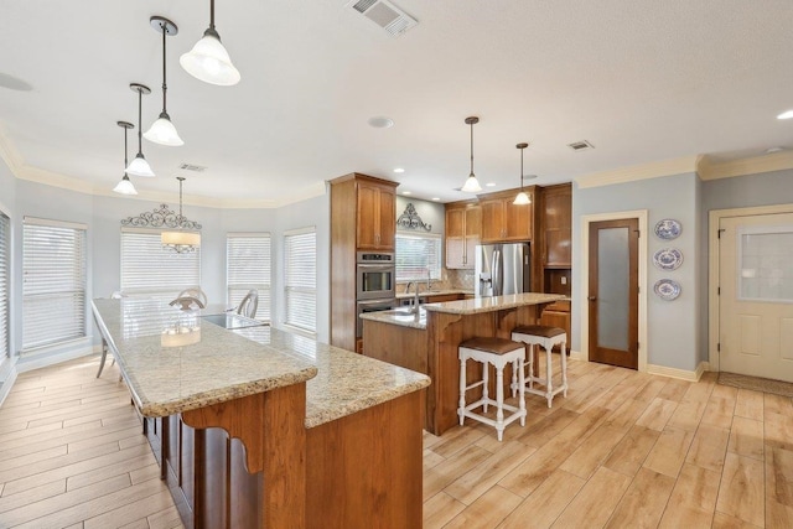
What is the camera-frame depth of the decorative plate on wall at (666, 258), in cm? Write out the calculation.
Edges: (652, 258), (683, 258)
Actual size parallel to the image plane ≈ 37.5 cm
Size in pixels = 683 - 652 = 31 px
Focal length ≈ 350 px
Depth = focal length × actual size / size in pixels = 350 × 37.5 / 31 = 423.4 cm
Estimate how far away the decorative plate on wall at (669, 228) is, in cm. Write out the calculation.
Edges: (653, 229), (682, 229)
Actual size parallel to the image plane ≈ 34.7 cm
Size in pixels = 682 - 653 = 29 px
Depth = focal length × actual size / size in pixels = 350 × 34.7 / 29 = 418.8 cm
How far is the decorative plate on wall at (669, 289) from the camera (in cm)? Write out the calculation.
Edges: (653, 289), (681, 289)
Actual size parallel to the image plane ≈ 34.7 cm
Size in pixels = 681 - 653 = 28 px
Depth = focal length × actual size / size in pixels = 350 × 34.7 / 28 = 433.8 cm
